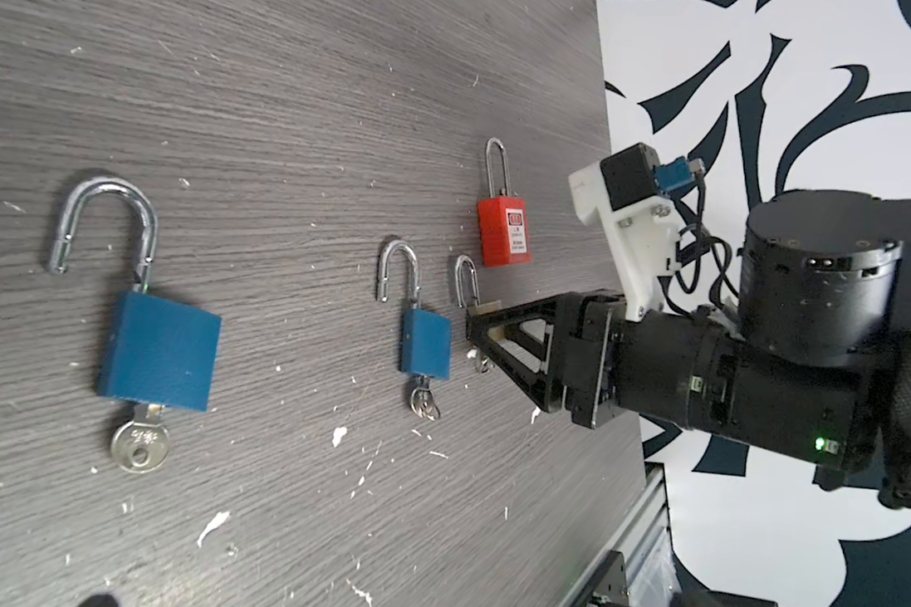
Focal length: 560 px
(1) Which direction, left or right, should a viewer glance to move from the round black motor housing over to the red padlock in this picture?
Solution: left
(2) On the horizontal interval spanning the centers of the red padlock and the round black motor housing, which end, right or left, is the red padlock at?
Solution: left
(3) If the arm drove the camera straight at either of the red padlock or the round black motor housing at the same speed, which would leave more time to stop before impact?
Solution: the red padlock
